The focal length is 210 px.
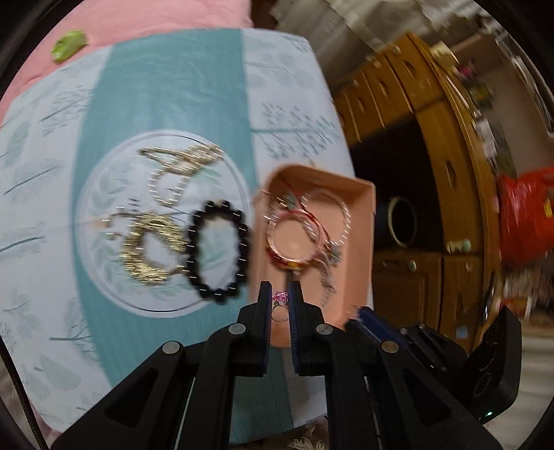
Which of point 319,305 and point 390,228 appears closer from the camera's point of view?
point 319,305

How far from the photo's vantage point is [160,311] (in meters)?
0.19

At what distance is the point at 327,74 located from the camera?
0.84 metres

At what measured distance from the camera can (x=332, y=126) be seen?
0.27 meters

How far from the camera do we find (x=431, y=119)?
1.571ft

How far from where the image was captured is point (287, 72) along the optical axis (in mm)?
257

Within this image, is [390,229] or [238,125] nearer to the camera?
[238,125]

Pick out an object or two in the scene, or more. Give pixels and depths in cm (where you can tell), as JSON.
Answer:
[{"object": "pink box", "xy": [364, 221], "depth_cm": 23.7}, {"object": "black bead bracelet", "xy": [217, 249]}, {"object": "gold chain", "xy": [152, 249]}, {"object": "pink stone", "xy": [279, 298]}, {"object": "pearl-and-gold strand", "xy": [180, 170]}]

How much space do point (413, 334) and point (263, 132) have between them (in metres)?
0.27

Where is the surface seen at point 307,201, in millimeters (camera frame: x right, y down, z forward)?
(37, -39, 246)

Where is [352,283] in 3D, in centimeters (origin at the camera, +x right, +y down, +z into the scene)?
(9.4, 5.9, 24.5)

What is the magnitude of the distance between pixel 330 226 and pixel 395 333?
0.15 m

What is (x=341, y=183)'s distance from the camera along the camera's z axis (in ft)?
0.75

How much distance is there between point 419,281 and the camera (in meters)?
0.62

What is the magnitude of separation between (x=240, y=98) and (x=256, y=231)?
0.18 m

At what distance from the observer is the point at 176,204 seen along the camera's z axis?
0.20 meters

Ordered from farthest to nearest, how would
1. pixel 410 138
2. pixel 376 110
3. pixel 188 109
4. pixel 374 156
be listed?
pixel 374 156
pixel 376 110
pixel 410 138
pixel 188 109

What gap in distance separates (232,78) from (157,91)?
10.3 centimetres
